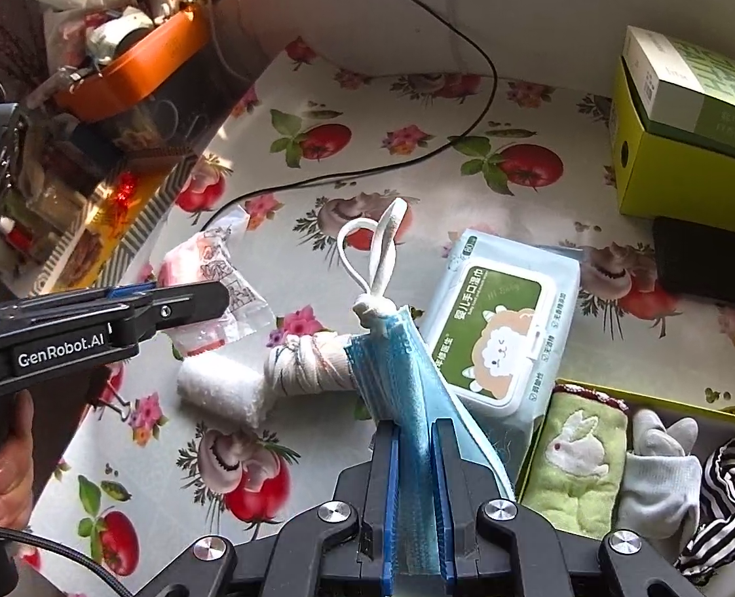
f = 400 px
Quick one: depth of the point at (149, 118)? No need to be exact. about 0.52 m
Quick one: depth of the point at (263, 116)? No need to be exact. about 0.49 m
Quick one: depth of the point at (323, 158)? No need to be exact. about 0.46 m
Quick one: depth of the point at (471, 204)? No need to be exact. about 0.36 m
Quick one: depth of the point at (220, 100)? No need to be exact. about 0.61 m
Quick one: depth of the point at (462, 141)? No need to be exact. about 0.41 m
